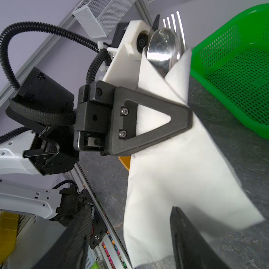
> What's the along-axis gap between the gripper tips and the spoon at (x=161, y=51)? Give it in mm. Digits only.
89
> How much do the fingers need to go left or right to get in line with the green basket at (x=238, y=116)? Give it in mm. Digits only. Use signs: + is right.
+235
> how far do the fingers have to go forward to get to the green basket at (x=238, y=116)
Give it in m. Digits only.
0.234
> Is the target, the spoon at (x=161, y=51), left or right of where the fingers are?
right
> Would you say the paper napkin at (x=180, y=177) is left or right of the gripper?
right
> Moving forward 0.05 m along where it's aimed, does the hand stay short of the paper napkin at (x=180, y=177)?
no
